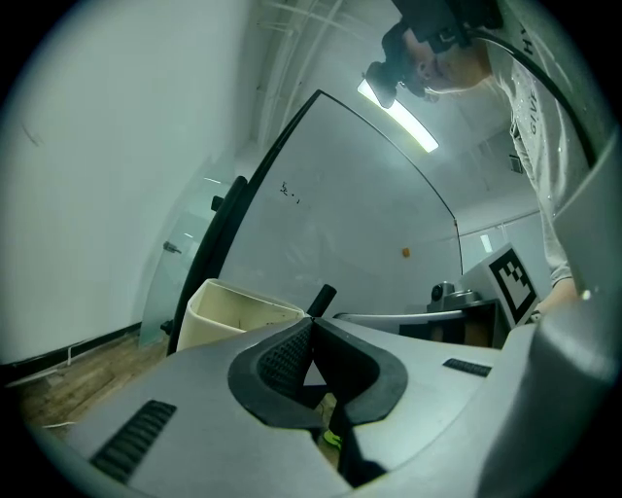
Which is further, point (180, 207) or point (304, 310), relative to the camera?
point (180, 207)

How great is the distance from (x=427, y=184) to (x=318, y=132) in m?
0.735

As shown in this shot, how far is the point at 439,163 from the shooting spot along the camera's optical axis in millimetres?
1747

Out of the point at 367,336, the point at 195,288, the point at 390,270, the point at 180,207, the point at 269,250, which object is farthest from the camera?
the point at 180,207

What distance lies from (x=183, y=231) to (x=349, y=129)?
194.1 centimetres

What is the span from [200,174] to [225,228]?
1947mm

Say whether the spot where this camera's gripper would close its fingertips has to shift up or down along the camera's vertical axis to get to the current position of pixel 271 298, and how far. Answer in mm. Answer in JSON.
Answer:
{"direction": "down", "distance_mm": 26}

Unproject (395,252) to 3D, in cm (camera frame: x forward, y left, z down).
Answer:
(39.1, -23.8, 1.3)

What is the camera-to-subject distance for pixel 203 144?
1272 millimetres

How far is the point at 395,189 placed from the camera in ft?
1.550

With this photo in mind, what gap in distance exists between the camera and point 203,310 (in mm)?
135

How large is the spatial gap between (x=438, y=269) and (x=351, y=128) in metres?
0.688

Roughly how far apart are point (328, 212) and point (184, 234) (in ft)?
6.351

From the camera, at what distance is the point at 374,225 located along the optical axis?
369 millimetres

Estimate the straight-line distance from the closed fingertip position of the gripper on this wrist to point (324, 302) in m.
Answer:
0.045

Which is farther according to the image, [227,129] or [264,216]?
[227,129]

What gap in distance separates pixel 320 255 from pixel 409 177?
63.1 cm

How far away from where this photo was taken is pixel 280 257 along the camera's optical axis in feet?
0.796

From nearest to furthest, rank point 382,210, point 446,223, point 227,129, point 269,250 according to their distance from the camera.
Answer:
point 269,250 → point 382,210 → point 446,223 → point 227,129

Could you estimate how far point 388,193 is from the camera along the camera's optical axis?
1.448ft

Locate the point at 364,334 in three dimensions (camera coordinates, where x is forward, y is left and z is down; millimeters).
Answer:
(79, -32, 52)

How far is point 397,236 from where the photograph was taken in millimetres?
414

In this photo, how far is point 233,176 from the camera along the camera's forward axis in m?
2.206

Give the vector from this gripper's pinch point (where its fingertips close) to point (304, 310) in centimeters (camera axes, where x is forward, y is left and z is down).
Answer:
(13.2, 2.1, 5.5)

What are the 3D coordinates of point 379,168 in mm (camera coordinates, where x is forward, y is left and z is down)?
(454, -235, -279)

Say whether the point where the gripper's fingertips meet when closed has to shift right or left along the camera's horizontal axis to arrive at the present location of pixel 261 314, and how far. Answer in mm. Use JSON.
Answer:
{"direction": "left", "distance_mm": 68}

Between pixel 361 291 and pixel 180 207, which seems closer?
pixel 361 291
